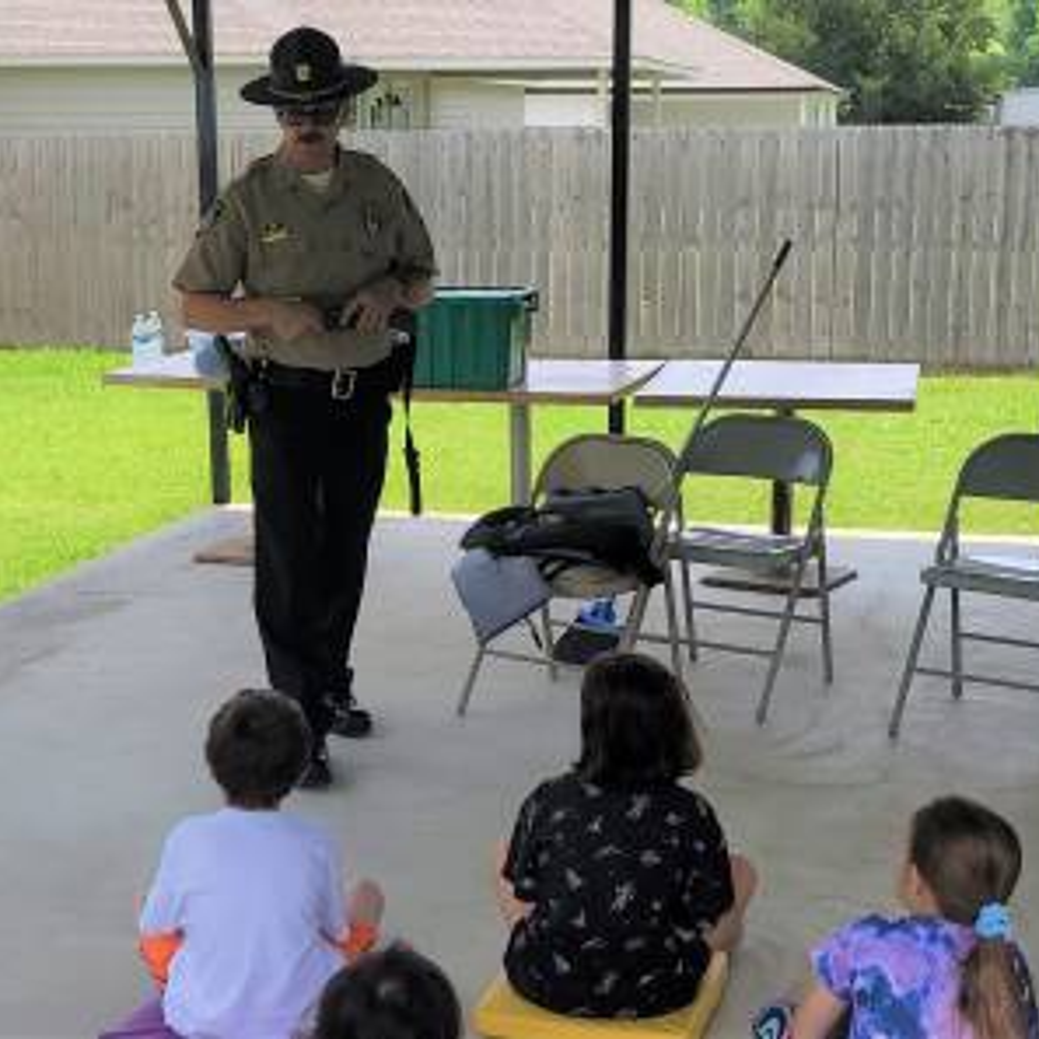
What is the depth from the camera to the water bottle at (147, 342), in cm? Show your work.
Edges: (146, 312), (148, 366)
True span across the view ≈ 19.6 cm
Span in pixels = √((148 − 146)² + (366 − 312)²) = 54 px
Focal length ≈ 1740 px
Distance from the camera = focal length × true span ÷ span in pixels = 1740 × 19.6 ÷ 54 = 631.6 cm
